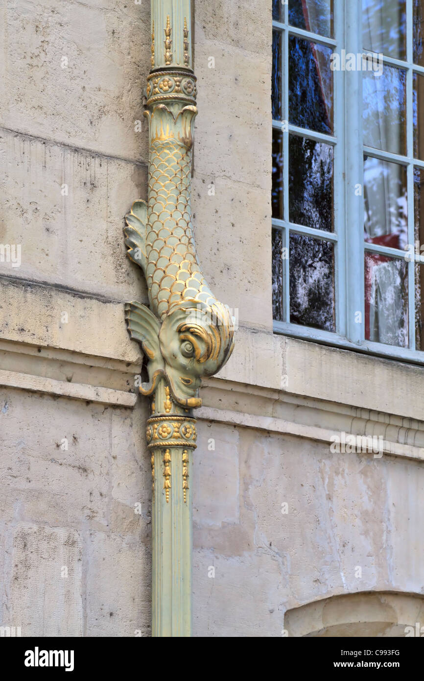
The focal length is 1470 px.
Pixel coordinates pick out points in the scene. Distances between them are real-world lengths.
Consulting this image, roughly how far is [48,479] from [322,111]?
261cm

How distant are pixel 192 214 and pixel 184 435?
3.41 ft

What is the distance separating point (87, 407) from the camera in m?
5.91

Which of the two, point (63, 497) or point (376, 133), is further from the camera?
point (376, 133)

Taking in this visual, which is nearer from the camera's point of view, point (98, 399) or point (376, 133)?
point (98, 399)

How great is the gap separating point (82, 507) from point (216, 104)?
1.99 m

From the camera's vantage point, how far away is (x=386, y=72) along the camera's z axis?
762 centimetres

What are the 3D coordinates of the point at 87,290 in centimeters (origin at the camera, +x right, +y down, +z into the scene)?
(-51, -21, 600)

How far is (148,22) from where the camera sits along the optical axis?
254 inches

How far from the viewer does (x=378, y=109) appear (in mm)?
7555

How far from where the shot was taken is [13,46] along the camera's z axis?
19.6ft

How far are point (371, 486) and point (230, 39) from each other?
2.15 metres

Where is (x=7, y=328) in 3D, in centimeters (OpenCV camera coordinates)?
(-78, -4, 562)

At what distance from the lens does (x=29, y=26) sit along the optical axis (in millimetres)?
6039

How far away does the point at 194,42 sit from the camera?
659cm

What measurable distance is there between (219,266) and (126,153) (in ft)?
2.13

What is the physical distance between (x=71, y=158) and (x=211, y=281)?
0.84 metres

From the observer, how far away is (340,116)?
24.1 feet

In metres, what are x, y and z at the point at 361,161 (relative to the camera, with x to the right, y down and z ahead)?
(0.75, -0.89, 7.32)

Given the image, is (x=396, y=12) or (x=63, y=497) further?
(x=396, y=12)
